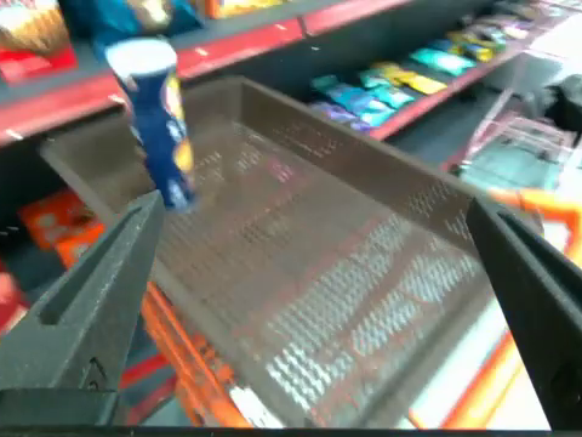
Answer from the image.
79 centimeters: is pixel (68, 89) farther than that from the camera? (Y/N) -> N
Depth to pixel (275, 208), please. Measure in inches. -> 21.6 inches
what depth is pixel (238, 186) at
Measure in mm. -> 575 millimeters
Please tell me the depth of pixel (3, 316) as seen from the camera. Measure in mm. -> 600 millimeters
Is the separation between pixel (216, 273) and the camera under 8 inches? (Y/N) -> N
